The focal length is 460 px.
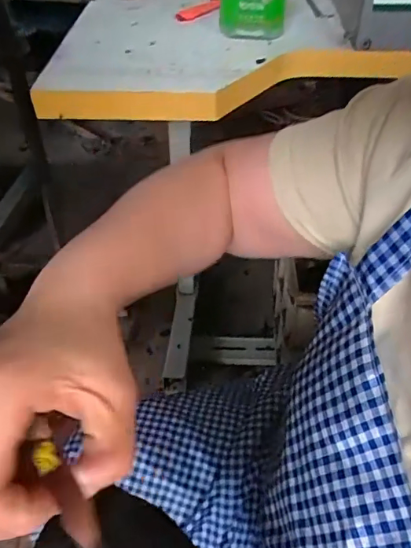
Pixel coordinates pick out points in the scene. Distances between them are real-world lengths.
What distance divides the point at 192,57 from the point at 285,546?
576 millimetres

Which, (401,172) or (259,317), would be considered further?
(259,317)

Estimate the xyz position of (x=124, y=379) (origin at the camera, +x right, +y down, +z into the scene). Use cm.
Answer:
(-3.7, 4.8, 21.6)

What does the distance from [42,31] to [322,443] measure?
1.267 metres

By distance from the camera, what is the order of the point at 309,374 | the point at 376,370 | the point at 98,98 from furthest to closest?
the point at 98,98, the point at 309,374, the point at 376,370

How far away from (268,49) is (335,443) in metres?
0.578

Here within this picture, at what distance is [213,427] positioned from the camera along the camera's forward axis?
0.525 meters

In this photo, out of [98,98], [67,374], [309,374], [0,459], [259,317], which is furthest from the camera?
[259,317]

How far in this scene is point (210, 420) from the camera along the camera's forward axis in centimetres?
53.3

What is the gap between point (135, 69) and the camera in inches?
23.34

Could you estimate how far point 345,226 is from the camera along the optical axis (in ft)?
1.019

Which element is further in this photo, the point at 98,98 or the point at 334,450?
the point at 98,98

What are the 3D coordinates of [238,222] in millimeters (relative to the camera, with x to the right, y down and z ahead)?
(28, -44, 386)

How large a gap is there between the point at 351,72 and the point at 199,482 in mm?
567

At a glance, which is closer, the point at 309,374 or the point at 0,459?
the point at 0,459

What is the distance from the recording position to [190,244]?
362mm

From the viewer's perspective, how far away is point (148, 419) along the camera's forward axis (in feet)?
1.714

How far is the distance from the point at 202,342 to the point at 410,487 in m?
1.001

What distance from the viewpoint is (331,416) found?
0.265 meters

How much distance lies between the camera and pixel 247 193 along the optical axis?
15.27 inches

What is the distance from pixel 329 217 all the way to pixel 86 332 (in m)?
0.180

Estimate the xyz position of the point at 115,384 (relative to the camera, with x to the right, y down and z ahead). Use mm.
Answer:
(-40, 50, 212)

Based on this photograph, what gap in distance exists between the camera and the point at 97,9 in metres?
0.762
